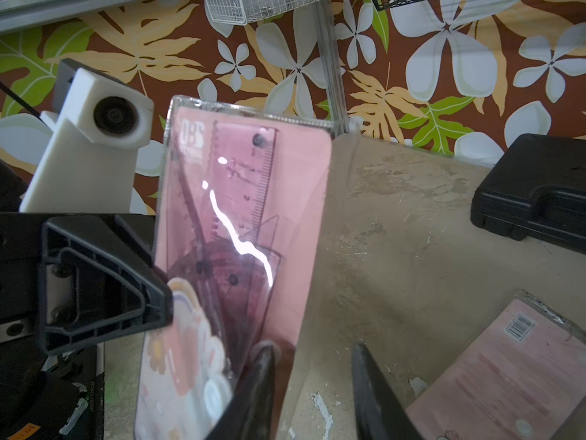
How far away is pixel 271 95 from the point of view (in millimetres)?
654

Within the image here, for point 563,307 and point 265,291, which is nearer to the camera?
point 265,291

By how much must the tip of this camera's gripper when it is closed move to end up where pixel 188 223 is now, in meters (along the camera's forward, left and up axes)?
(0.014, 0.052, 0.049)

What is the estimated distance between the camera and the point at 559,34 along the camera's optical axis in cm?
32.4

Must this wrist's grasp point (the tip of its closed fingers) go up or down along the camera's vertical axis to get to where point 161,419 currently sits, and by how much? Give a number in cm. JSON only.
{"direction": "down", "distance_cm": 3.4}

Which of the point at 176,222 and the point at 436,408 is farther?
the point at 436,408

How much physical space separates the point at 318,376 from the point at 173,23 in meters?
0.623

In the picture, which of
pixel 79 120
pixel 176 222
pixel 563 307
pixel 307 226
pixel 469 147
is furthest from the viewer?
pixel 469 147

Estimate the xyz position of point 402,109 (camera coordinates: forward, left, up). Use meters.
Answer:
(0.595, -0.275, 0.258)

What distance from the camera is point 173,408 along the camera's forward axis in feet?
0.367

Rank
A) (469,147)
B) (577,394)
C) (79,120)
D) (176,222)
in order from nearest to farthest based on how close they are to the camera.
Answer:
(176,222)
(79,120)
(577,394)
(469,147)

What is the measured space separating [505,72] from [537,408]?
0.460 meters

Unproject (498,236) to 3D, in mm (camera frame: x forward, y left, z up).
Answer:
(339, -301, -22)

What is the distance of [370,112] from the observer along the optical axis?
0.687 metres

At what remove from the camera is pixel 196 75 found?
54.9 cm

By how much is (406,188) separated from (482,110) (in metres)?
0.200

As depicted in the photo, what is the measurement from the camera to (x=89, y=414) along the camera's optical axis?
1.110 ft

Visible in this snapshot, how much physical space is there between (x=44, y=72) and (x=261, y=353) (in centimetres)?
58.9

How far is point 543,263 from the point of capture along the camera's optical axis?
0.293 metres

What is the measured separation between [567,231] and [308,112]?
625 mm

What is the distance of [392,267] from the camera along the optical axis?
0.359 meters

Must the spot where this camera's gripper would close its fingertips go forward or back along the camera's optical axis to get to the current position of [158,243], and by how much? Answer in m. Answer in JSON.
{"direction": "forward", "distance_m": 0.022}

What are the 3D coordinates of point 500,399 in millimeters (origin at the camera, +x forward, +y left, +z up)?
(213, -191, -153)

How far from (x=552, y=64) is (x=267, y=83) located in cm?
55.3

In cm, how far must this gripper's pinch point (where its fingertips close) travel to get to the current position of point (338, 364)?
22.6

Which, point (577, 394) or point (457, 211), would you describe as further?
point (457, 211)

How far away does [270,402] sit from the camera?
8.5 centimetres
